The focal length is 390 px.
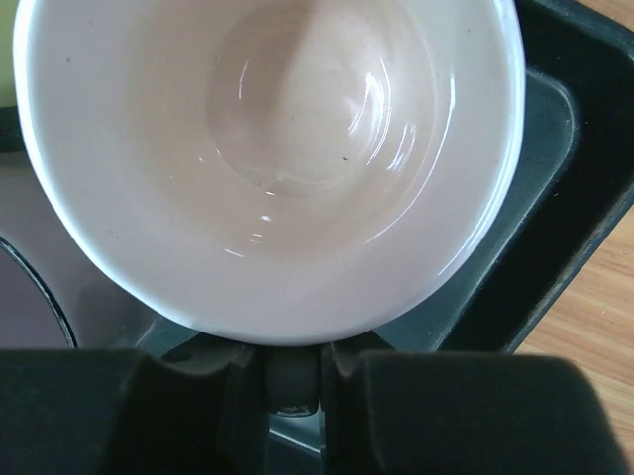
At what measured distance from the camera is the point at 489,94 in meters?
0.075

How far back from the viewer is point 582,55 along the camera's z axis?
0.123m

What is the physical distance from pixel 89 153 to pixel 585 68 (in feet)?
0.493

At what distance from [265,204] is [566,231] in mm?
110

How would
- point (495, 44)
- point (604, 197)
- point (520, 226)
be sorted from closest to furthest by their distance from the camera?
point (495, 44) → point (604, 197) → point (520, 226)

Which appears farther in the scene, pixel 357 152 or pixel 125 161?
pixel 357 152

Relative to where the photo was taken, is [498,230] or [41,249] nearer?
[41,249]

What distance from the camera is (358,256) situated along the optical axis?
0.094 meters

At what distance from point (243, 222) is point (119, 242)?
0.038 meters

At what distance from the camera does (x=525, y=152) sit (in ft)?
0.487

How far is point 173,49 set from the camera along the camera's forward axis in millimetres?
102

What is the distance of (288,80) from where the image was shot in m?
0.134

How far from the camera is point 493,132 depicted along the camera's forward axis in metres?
0.075

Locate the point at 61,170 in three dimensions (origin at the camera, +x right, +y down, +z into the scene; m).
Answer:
(-0.050, -0.013, 0.075)

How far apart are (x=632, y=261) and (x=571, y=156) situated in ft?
0.180

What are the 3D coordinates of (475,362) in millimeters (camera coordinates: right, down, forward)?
(14, 11, 34)

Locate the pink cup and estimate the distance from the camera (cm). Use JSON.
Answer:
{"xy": [267, 148], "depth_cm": 13.7}

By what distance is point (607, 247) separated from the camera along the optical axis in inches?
6.21
